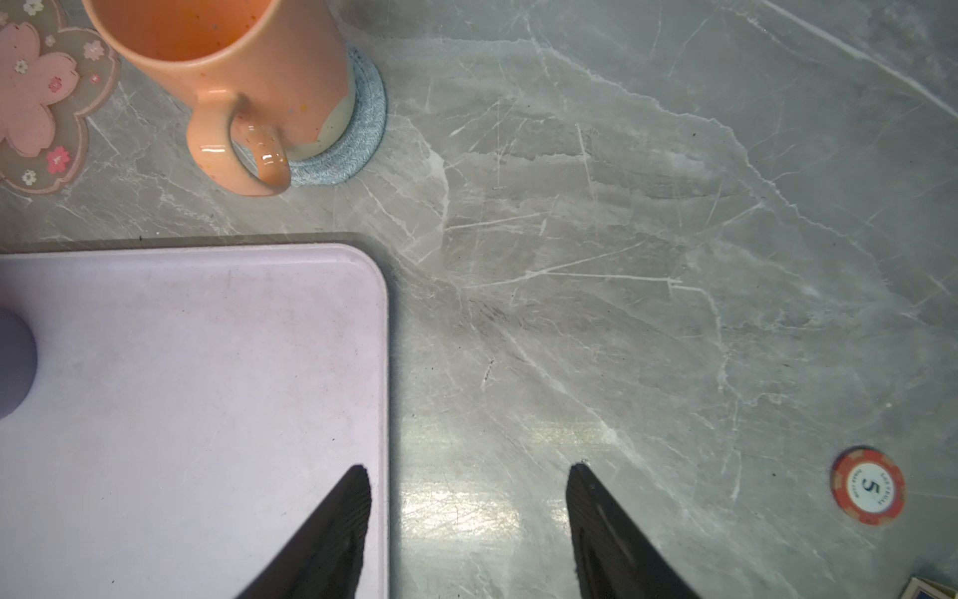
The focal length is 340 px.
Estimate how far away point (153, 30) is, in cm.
16.3
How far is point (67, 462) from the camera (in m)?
0.22
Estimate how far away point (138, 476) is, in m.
0.22
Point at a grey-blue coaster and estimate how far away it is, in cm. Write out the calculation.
Position in the image: (357, 130)
Opposite edges: (317, 185), (377, 69)
Size in pixels = √((377 - 317)² + (185 - 69)²) = 131 px
Real size ≈ 8.6 cm
Depth = focal length · real size / size in pixels = 340 · 8.6 / 131 = 22.3 cm
